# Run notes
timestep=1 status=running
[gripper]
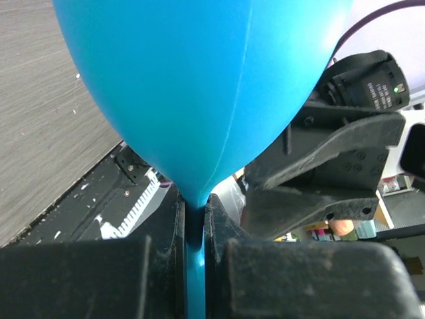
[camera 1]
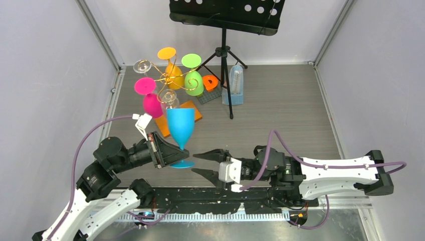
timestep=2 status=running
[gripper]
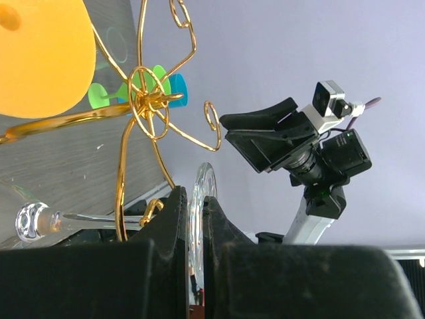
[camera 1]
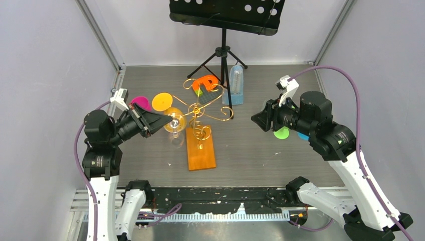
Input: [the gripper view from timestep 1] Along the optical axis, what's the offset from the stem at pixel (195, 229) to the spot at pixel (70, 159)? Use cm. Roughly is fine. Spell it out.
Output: thirty-six centimetres
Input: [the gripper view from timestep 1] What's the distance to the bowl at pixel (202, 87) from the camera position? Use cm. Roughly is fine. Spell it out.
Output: seven centimetres
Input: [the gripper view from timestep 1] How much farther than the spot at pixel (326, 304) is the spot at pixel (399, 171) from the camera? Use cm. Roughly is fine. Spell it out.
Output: twenty centimetres
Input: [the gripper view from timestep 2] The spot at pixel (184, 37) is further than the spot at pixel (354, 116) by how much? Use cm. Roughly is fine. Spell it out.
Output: forty-six centimetres
